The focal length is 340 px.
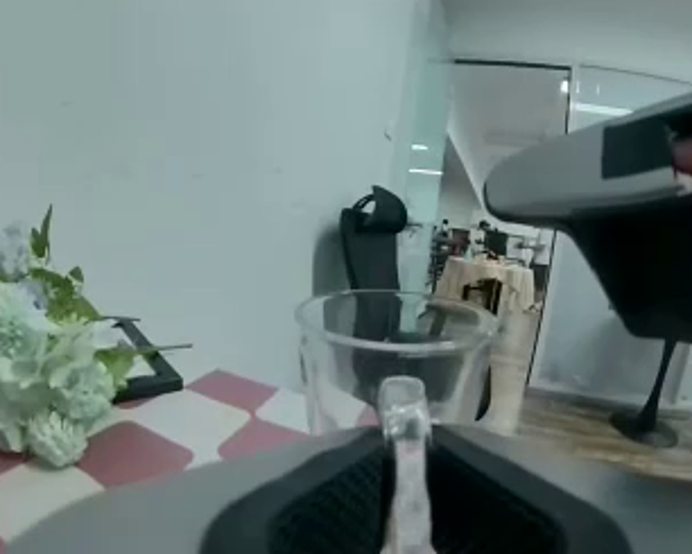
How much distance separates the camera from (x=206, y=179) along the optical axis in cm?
69.5

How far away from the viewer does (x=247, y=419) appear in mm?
306

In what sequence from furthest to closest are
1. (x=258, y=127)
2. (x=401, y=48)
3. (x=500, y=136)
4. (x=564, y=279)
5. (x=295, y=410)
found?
(x=500, y=136)
(x=564, y=279)
(x=401, y=48)
(x=258, y=127)
(x=295, y=410)

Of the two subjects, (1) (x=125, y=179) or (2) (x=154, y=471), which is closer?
(2) (x=154, y=471)

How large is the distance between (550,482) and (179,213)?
2.362 feet

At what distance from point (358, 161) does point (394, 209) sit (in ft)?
0.774

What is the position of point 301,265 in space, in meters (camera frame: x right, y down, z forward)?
(-0.139, -0.035, 1.071)

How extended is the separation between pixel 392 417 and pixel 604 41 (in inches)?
109.47

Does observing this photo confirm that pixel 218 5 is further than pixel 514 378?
No

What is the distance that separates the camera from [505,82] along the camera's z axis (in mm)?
2087

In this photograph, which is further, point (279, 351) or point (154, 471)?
point (279, 351)

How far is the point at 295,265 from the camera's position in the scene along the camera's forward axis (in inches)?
40.62

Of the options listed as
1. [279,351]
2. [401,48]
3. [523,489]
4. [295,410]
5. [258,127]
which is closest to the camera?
[523,489]

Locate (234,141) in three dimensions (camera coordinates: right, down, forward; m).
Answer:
(-0.259, -0.303, 0.734)

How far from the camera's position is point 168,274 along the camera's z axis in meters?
0.652

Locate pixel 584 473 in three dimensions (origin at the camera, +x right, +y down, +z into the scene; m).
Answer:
(0.055, 0.049, 0.063)

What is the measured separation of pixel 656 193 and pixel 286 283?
97.5cm

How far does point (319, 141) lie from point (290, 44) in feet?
1.003

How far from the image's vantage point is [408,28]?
145.6 centimetres

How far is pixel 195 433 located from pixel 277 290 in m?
0.715

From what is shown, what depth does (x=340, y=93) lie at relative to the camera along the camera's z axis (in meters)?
1.076

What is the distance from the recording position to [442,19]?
72.61 inches

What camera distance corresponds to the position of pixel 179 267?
67.4cm
